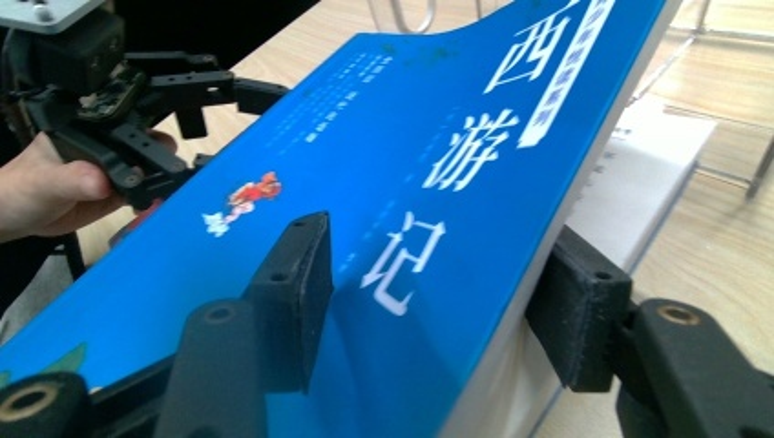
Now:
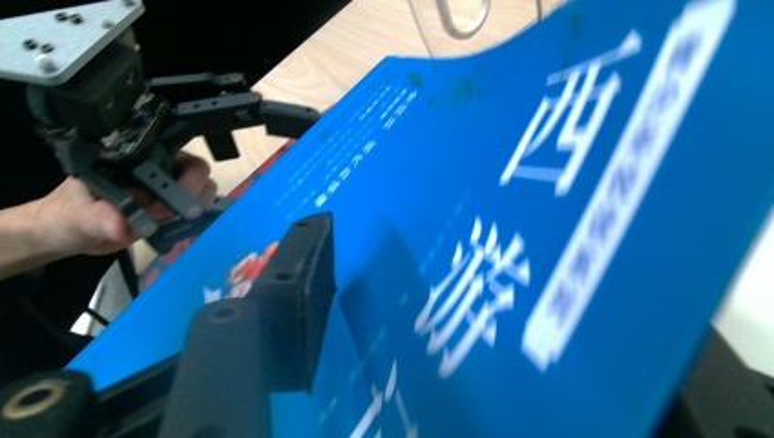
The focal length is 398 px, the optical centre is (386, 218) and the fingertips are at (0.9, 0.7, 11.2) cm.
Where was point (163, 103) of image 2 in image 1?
[139, 73]
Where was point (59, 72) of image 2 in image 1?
[55, 22]
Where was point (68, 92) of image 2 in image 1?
[56, 46]
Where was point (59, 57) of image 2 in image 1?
[53, 7]
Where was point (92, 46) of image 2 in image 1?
[84, 5]
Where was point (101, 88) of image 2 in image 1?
[88, 46]
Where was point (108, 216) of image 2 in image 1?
[88, 172]
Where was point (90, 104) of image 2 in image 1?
[77, 60]
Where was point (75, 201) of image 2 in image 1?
[42, 166]
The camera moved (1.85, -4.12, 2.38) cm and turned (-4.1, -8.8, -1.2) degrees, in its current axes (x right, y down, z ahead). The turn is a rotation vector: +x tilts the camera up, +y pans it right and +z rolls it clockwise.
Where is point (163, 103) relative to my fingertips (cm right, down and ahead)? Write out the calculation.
In image 1: (139, 73)
Lens distortion: small
Without the rotation = (139, 73) rotated by (4.1, 8.8, 1.2) degrees = (214, 48)
Disparity in y = 48 − 103 = -55 px
Pixels from centre = 48 − 218 = -170 px
Depth = (focal length × move down − pixels from centre × move ahead) / disparity = (398 × (-4.12) − (-170) × 2.38) / (-55) = (-1639.76 − (-404.6)) / (-55) = -1235.16 / (-55) = 22.5 cm
Right of the camera = (x − centre x) × depth / focal length = (163 − 386) × 22.5 / 398 = -12.6 cm
Down from the camera = (y − centre y) × depth / focal length = (103 − 218) × 22.5 / 398 = -6.5 cm
From the fingertips = (right, down, depth) − fingertips = (-12.6, -6.5, 22.5) − (0.9, 0.7, 11.2) = (-13.5, -7.2, 11.3) cm
If I closed now, would that point be between the fingertips? no
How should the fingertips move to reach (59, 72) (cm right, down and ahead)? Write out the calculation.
In image 1: (55, 22)
Lens distortion: small
Without the rotation = (55, 22) rotated by (4.1, 8.8, 1.2) degrees = (142, 3)
Disparity in x = 142 − 59 = 83 px
Pixels from centre = 142 − 386 = -244 px
Depth = (focal length × move right − pixels from centre × move ahead) / disparity = (398 × 1.85 − (-244) × 2.38) / 83 = (736.3 − (-580.72)) / 83 = 1317.02 / 83 = 15.9 cm
Right of the camera ≈ -13.2 cm
Down from the camera ≈ -5.9 cm
From the fingertips = (right, down, depth) − fingertips = (-13.2, -5.9, 15.9) − (0.9, 0.7, 11.2) = (-14.1, -6.6, 4.7) cm
If I closed now, would that point be between the fingertips? no
